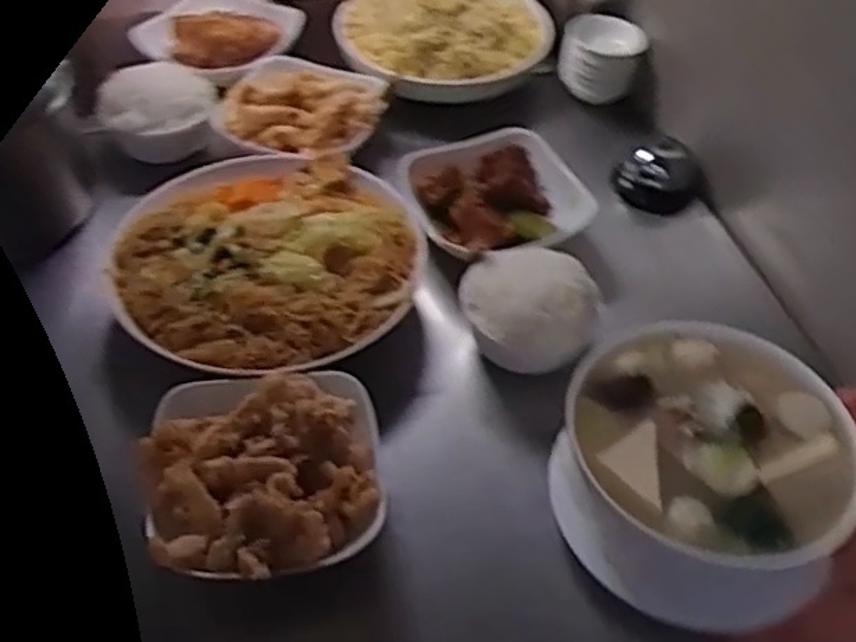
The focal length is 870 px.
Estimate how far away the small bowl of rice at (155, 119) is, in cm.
92.8
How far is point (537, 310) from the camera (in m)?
0.671
